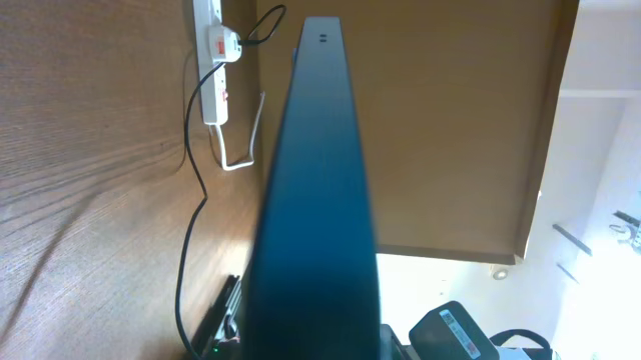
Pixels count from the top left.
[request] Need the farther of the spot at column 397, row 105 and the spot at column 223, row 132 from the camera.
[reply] spot at column 397, row 105
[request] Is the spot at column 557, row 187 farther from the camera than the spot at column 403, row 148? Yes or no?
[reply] Yes
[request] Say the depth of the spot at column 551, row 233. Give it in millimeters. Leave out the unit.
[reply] 2589
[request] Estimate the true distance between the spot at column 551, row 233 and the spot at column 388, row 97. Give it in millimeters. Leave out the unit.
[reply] 2479
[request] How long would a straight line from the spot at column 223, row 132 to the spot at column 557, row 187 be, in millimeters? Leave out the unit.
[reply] 2745
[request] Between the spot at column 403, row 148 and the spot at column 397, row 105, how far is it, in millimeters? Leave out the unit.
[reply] 119
